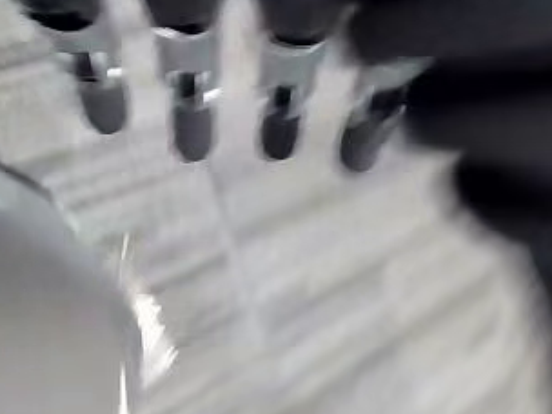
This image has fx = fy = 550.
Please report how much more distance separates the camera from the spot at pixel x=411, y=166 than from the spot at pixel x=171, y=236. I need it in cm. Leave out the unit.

16.4

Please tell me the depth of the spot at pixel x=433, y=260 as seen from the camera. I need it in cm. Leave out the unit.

82.1

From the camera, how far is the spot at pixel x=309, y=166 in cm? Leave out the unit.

73.6

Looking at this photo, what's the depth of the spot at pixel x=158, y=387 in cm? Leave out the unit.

63.3

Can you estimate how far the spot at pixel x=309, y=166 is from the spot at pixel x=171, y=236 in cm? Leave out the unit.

20.9

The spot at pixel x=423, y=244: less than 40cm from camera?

No

